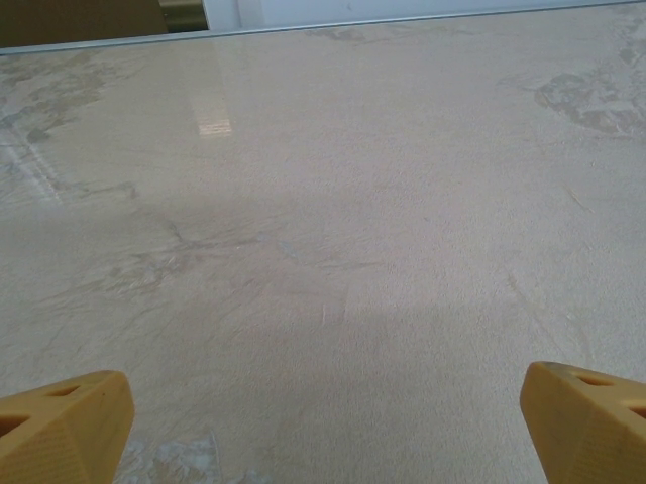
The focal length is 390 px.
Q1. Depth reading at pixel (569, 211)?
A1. 21.7 centimeters or so.

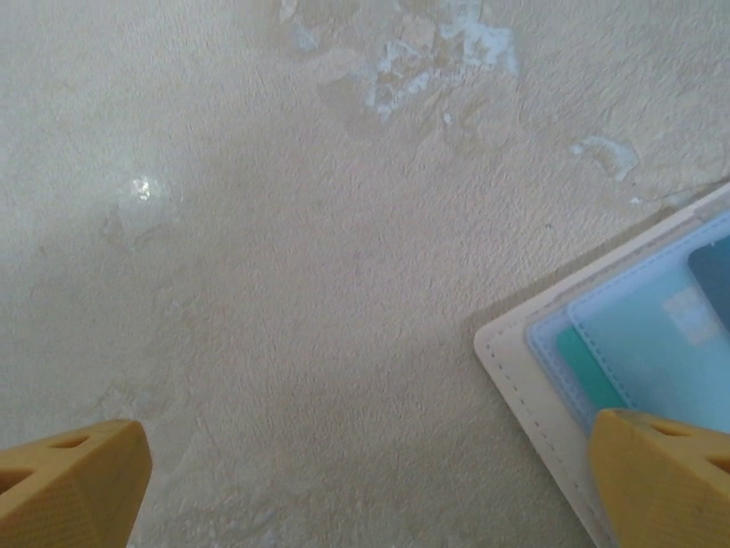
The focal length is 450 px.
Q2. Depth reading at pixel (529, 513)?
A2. 10.4 centimeters or so.

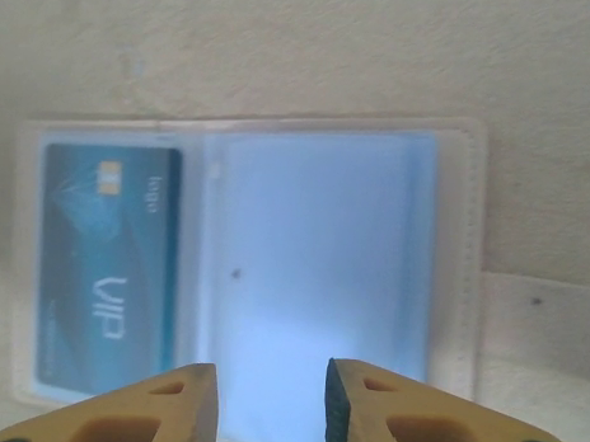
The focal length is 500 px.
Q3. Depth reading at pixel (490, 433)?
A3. 6.8 centimeters or so.

